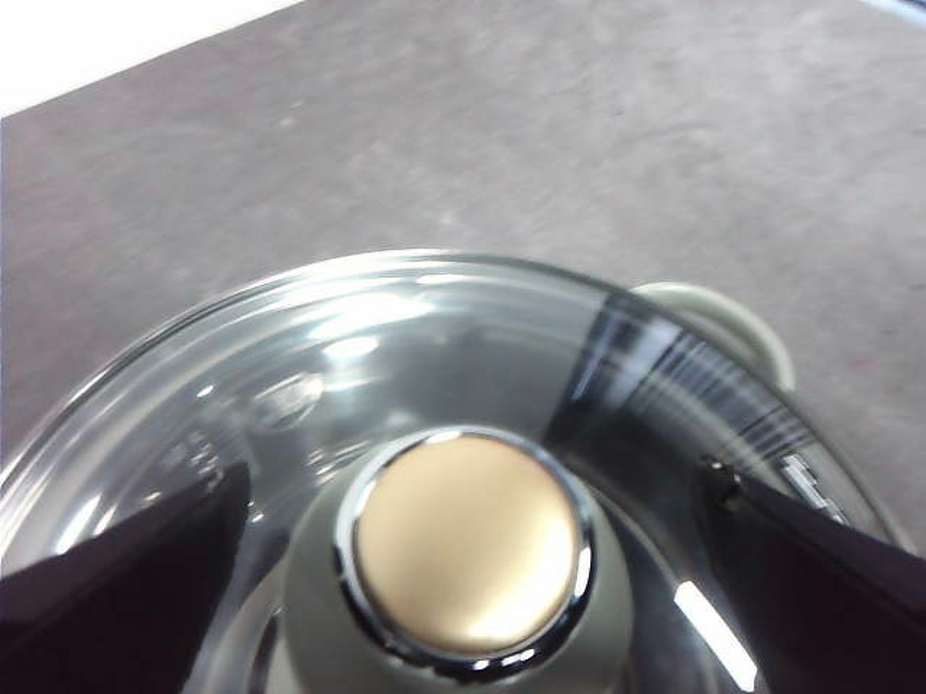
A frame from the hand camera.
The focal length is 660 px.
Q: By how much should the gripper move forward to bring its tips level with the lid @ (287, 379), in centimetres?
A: 8.4 centimetres
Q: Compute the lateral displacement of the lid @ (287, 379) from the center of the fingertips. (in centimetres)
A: left 6.1 centimetres
